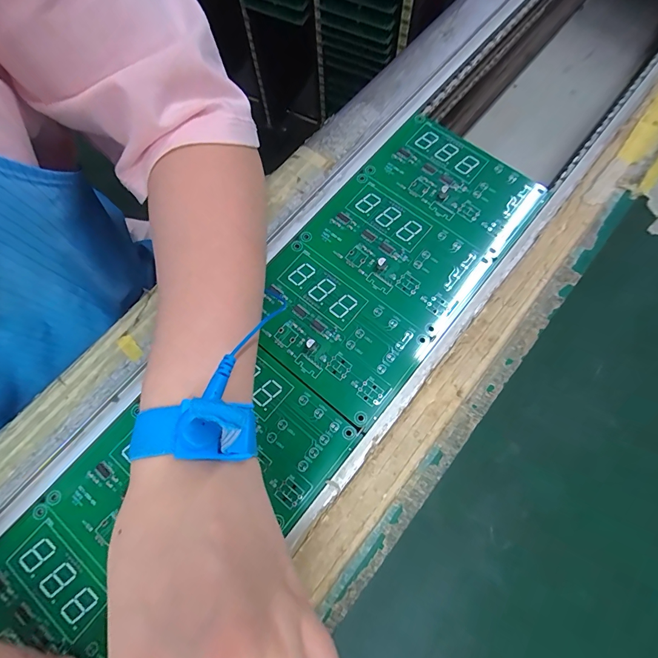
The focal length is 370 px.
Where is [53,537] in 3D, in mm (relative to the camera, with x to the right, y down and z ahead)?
(-164, 123, 221)

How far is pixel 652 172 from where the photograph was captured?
10.62 inches

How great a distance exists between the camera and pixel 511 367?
234mm

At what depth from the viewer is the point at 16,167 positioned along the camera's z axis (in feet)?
0.584

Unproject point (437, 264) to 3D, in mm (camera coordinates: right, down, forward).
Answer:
(79, -47, 271)

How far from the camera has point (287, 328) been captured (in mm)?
258

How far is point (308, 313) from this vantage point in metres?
0.260

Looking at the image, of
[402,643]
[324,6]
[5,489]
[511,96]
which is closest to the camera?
[402,643]

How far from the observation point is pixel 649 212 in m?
0.265

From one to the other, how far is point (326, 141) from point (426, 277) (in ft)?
0.443

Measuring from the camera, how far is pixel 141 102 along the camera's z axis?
19.2 cm

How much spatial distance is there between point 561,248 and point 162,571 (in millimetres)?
289

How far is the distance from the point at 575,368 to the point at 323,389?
0.525 ft

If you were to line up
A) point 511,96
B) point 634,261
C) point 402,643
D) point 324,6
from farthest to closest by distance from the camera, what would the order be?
point 324,6, point 511,96, point 634,261, point 402,643

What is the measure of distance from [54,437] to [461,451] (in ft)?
0.808

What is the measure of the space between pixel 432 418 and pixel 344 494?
69mm

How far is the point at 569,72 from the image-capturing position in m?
0.471

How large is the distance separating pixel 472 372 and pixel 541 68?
1.550 feet

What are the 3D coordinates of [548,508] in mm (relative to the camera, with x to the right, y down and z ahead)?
(126, 103, 215)

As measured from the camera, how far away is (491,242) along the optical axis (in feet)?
0.891

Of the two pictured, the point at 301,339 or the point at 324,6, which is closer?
the point at 301,339

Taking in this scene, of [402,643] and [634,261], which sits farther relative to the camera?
[634,261]

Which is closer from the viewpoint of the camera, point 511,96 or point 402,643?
point 402,643
